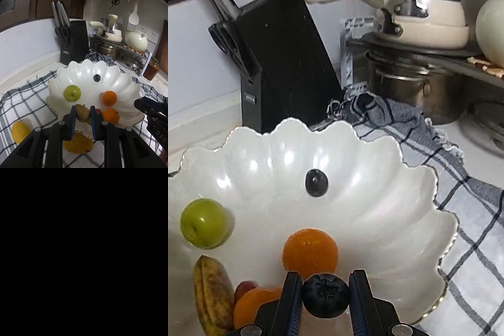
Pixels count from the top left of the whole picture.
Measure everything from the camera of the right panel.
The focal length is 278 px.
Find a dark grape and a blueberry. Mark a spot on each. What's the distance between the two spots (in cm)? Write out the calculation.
Dark grape: pixel (316, 183), depth ≈ 29.8 cm
Blueberry: pixel (325, 296), depth ≈ 11.6 cm
Offset across the image ≈ 6.5 cm
Depth offset = 29.8 - 11.6 = 18.2 cm
Straight-line distance = √(offset across the image² + depth offset²) = √(6.5² + 18.2²) = 19.3 cm
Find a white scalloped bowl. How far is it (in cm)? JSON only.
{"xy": [388, 212], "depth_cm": 26.6}
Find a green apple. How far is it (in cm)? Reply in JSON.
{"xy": [204, 228], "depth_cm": 23.9}
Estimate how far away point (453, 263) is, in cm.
23.9
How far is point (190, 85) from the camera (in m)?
0.40
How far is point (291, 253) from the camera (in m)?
0.22
